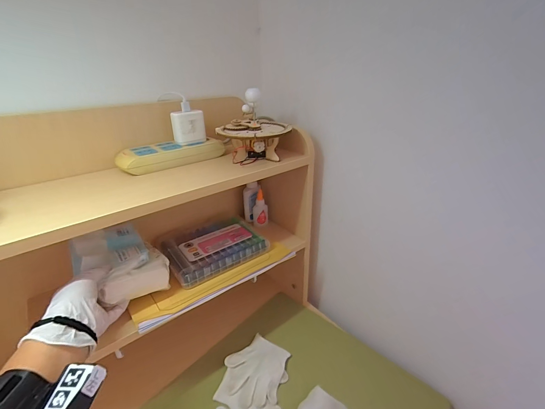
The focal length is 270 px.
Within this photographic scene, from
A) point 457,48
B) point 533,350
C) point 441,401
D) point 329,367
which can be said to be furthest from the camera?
point 329,367

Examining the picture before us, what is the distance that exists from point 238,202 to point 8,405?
18.98 inches

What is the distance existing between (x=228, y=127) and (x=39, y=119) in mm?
277

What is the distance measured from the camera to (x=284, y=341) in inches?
25.69

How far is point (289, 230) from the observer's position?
0.640m

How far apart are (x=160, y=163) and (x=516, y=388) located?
0.667 metres

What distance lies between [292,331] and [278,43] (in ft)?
2.123

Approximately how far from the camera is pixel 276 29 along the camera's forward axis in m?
0.557

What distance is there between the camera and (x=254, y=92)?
1.531ft

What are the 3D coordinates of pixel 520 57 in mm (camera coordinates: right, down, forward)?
(197, -117, 216)

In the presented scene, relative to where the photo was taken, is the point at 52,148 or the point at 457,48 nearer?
the point at 457,48

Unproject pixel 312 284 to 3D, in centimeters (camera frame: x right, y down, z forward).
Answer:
(9.9, 19.9, 68.1)

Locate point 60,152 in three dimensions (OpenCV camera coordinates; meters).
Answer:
(-0.329, -0.080, 0.422)

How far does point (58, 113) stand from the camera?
0.400 metres

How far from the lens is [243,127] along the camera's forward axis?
0.496m

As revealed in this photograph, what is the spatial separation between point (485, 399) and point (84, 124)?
813 millimetres

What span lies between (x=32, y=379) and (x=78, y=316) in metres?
0.066

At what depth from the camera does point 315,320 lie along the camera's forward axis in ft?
2.112

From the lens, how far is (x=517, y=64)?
21.9 centimetres

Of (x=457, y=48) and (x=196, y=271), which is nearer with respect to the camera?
(x=457, y=48)

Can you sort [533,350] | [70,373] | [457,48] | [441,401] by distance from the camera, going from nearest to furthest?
[70,373] → [457,48] → [533,350] → [441,401]

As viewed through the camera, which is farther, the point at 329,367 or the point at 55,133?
the point at 329,367

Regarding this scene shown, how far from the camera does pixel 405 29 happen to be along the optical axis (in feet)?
1.225
